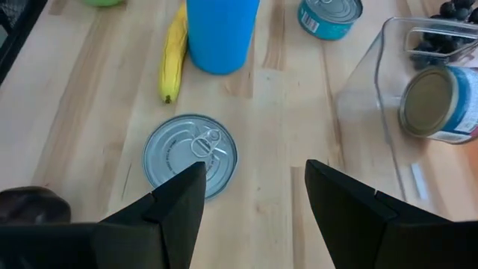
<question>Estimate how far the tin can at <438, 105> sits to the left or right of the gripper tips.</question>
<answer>197 millimeters right, approximately.</answer>
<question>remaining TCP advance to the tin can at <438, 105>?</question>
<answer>About 148 millimeters.</answer>
